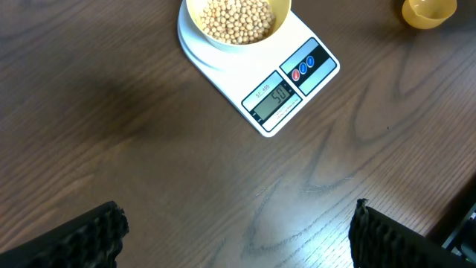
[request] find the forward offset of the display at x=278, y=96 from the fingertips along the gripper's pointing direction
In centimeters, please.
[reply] 24.6 centimeters.
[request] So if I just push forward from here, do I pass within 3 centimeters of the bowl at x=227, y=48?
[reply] No.
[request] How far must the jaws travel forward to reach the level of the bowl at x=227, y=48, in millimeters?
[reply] 226 millimeters.
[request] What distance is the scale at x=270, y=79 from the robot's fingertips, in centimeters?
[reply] 25.9 centimeters.
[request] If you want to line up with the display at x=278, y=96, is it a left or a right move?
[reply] Right.
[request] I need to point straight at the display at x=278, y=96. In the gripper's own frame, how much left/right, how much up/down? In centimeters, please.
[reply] 5.2 centimeters right / 2.6 centimeters down.
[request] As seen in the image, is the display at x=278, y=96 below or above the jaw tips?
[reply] Above.
